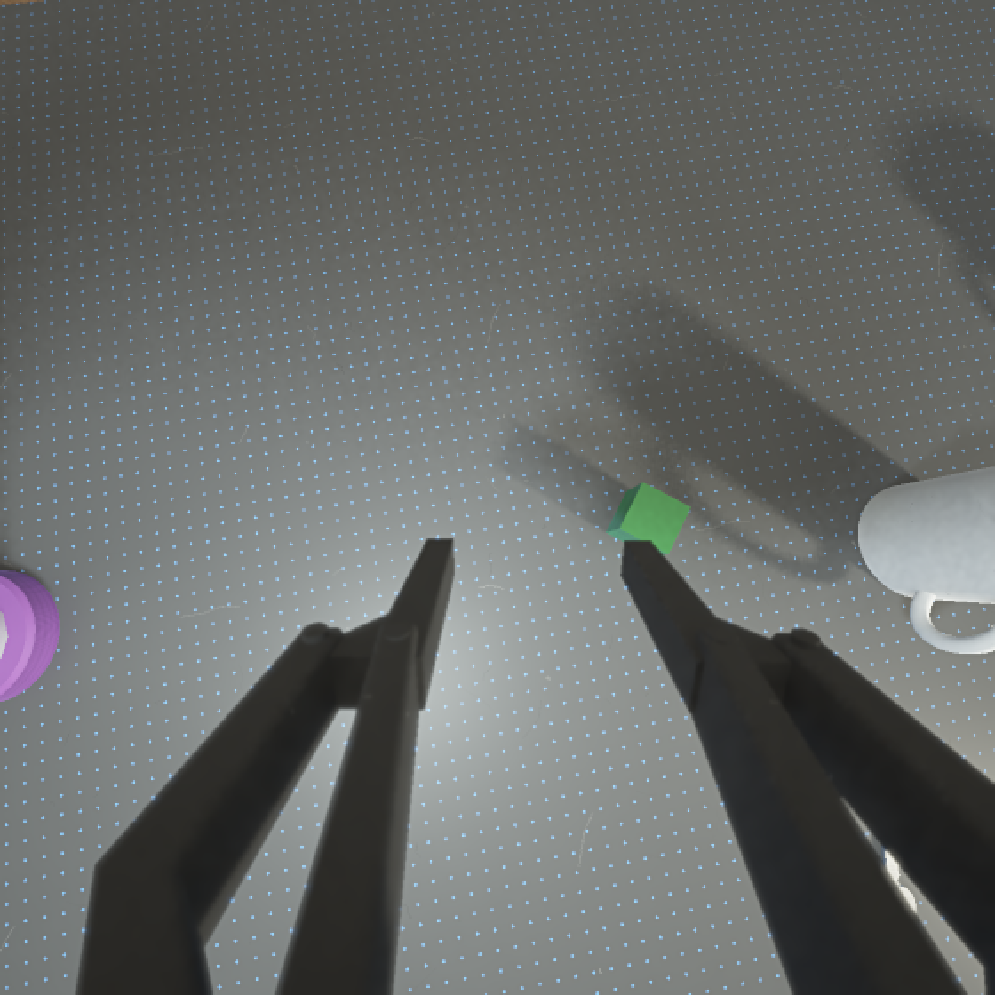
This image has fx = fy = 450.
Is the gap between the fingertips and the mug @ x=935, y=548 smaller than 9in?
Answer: nope
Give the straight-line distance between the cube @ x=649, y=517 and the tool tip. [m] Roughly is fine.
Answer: 0.19m
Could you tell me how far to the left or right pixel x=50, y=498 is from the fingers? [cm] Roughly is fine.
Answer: 34cm left
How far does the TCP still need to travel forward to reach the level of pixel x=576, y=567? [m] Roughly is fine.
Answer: 0.18m
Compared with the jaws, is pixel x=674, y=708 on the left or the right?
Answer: right
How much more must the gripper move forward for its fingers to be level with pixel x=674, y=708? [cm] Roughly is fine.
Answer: 13cm
